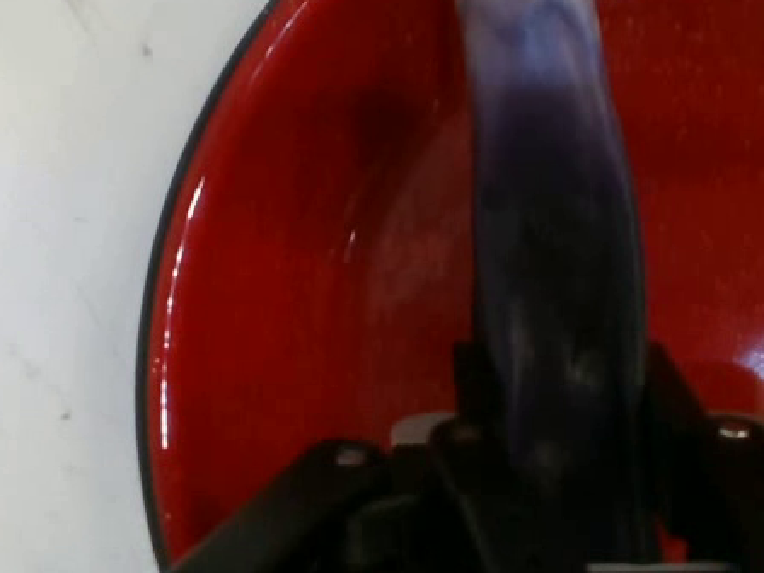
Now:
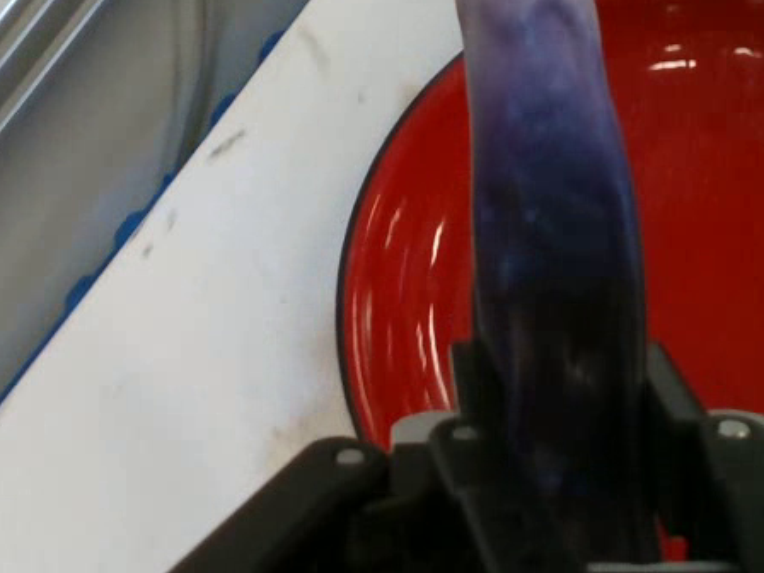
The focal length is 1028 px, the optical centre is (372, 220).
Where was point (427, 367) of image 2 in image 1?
hidden
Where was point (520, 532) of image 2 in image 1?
on the gripper
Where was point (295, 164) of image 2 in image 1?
[55, 174]
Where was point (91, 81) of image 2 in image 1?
out of view
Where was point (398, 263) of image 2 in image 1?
[244, 346]
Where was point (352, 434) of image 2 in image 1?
out of view
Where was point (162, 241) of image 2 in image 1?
out of view
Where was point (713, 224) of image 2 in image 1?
out of view
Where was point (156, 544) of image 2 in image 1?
out of view
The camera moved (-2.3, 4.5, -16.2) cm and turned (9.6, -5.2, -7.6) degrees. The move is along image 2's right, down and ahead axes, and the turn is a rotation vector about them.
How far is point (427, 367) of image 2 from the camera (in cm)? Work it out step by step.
Same point in image 1: hidden, so can't triangulate
Depth by eye: about 37.6 cm
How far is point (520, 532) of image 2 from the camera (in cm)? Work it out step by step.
Same point in image 1: it moves with the camera, so can't triangulate
Depth by eye: about 10.7 cm
